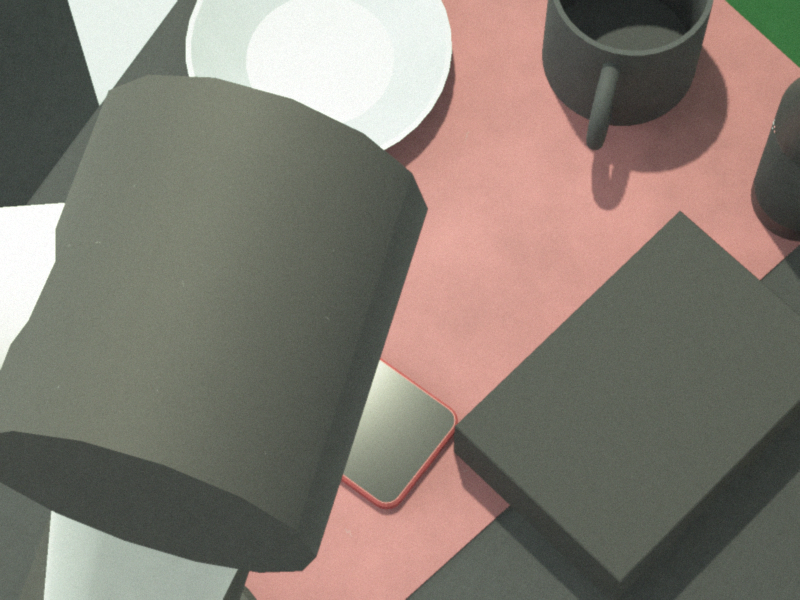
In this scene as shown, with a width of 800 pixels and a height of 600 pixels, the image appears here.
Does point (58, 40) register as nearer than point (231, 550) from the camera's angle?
No

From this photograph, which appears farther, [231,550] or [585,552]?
[585,552]

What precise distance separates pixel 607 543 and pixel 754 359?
130 millimetres

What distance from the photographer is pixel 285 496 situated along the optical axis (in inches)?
22.10

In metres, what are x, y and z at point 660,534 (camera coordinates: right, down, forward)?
(0.135, 0.121, 1.143)

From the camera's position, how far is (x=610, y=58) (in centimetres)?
120.6

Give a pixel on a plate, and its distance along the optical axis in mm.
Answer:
[330, 56], 1293 mm

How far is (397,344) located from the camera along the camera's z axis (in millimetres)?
1232

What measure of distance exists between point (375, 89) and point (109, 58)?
29.82 inches

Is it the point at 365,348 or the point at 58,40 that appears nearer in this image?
the point at 365,348

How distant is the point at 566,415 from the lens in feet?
3.829

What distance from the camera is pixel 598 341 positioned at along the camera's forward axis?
1.182 metres

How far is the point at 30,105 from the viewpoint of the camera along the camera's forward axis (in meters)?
1.818

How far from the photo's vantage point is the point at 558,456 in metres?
1.159

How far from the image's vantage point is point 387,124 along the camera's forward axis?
126.5cm

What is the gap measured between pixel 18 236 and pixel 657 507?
61.4cm

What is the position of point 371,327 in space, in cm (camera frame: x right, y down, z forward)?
(-0.8, 0.7, 59.1)

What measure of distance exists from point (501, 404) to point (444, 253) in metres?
0.119
